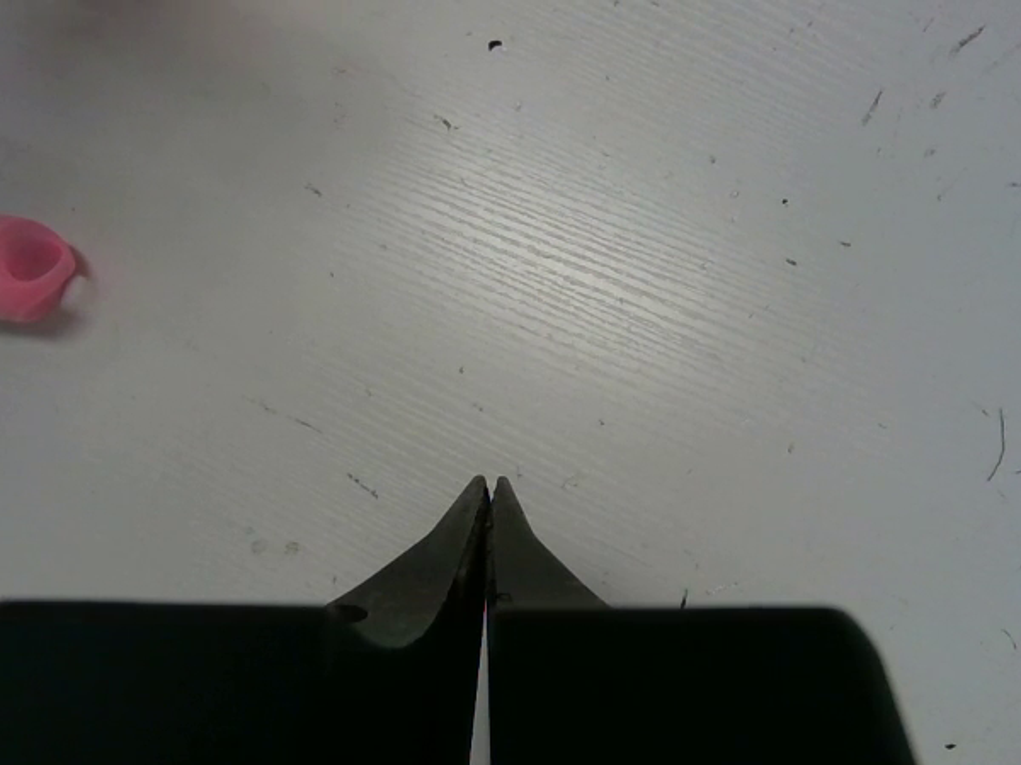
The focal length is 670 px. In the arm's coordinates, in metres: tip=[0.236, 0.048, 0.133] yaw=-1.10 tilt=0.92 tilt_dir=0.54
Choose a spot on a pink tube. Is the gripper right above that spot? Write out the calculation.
Pink tube: at (24, 264)
Where the gripper would land: (526, 467)
Offset right in the picture ≈ -0.199 m
Offset up in the picture ≈ 0.078 m
Picture right, in the arm's axes = (cos(yaw), sin(yaw)) = (cos(-1.10), sin(-1.10)) = (0.454, -0.891)
Picture up, in the arm's axes = (-sin(yaw), cos(yaw)) = (0.891, 0.454)
Move = offset right × picture right + offset up × picture up = -0.199 × (0.454, -0.891) + 0.078 × (0.891, 0.454) = (-0.021, 0.213) m
Goal = tip + move = (0.236, 0.048) + (-0.021, 0.213) = (0.215, 0.261) m
Distance to move = √((-0.021)² + 0.213²) = 0.214 m
Lined up (within 0.02 m)? 0.214 ≥ 0.02, so no
